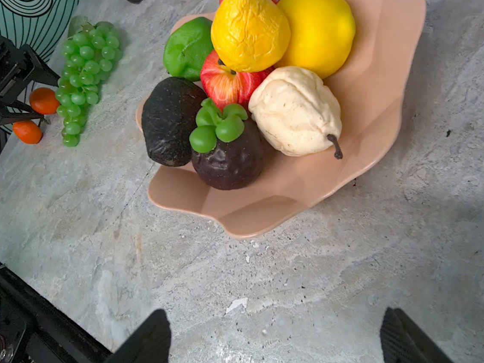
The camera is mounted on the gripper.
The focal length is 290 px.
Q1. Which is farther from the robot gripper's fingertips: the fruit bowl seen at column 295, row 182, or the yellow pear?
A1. the yellow pear

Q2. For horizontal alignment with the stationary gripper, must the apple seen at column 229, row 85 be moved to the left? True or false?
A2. false

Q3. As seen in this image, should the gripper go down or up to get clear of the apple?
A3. down

